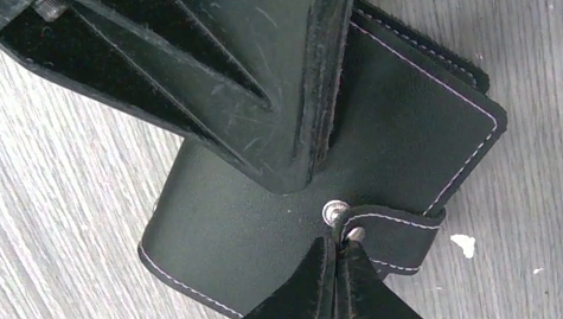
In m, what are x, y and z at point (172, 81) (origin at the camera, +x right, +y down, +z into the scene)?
(-0.023, -0.017, 0.116)

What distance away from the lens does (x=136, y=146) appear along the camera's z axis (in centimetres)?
18.0

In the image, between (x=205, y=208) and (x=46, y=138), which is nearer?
(x=205, y=208)

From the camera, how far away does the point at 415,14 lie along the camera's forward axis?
0.148m

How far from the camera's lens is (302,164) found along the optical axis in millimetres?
128

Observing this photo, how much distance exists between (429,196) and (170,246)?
0.267 ft

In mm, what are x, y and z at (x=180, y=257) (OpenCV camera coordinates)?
(-31, 31, 164)

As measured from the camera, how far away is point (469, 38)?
0.481ft

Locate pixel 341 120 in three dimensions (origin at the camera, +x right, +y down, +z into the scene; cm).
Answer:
(1.7, -1.1, 14.0)

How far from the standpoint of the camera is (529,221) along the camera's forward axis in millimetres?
161

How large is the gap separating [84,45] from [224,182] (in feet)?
0.198

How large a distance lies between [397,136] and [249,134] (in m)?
0.043

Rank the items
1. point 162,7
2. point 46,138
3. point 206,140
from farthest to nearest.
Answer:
point 46,138 → point 206,140 → point 162,7

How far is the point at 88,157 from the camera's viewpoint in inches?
7.28

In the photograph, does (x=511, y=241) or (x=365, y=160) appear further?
(x=511, y=241)

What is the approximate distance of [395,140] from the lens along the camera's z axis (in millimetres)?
141

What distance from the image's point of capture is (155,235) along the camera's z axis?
165 millimetres

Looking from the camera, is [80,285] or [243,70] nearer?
[243,70]

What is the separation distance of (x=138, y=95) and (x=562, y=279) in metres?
0.147

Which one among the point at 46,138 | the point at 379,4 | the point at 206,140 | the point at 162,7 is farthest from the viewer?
the point at 46,138

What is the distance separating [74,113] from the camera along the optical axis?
18.1 cm

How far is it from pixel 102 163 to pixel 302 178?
0.276ft

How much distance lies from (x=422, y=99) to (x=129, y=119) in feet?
0.317
